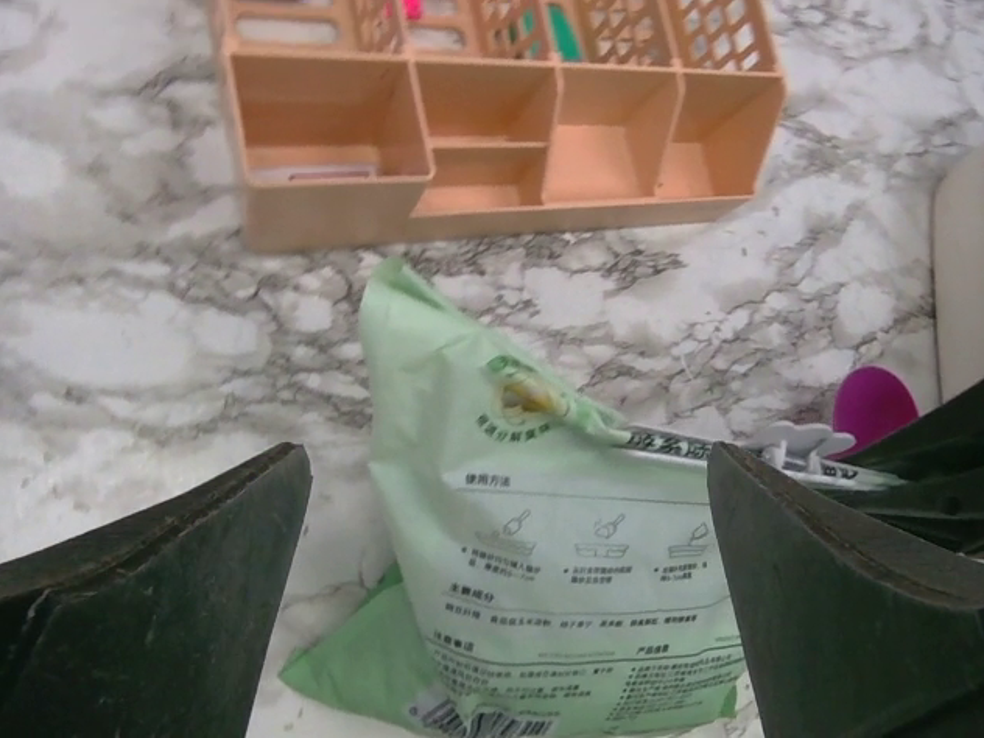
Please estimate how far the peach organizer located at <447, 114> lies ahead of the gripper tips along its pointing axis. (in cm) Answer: 27 centimetres more.
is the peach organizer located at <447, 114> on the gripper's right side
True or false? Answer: False.
